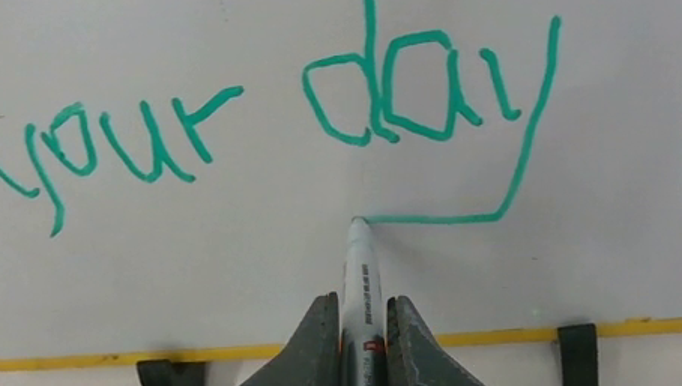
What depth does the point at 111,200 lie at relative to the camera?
0.745ft

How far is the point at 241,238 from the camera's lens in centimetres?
22.6

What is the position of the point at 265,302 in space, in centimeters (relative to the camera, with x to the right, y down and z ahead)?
(-2.8, 4.0, 23.8)

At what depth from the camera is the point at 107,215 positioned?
0.231 m

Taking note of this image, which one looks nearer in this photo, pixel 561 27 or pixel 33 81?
pixel 561 27

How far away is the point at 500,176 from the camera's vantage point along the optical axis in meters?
0.202

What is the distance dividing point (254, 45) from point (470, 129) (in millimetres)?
69

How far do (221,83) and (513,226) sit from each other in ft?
0.336

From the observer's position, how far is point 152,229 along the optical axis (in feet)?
0.755

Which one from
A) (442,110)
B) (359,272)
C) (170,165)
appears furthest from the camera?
(170,165)

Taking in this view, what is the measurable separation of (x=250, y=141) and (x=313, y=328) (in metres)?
0.102

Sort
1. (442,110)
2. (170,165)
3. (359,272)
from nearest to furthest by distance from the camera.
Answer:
(359,272)
(442,110)
(170,165)

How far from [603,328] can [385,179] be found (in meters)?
0.096

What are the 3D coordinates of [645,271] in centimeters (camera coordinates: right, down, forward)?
(10.2, 2.6, 21.0)

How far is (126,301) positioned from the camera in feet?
0.810

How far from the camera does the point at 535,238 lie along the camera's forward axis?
21.0 cm

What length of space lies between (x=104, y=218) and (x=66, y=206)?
14 mm

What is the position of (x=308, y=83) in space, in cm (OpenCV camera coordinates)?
(-0.9, -3.3, 19.8)

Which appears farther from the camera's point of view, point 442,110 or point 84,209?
point 84,209

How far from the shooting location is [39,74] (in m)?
0.210

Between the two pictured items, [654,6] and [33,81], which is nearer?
[654,6]

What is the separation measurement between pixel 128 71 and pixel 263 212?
0.061 m

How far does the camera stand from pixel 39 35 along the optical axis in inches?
8.02
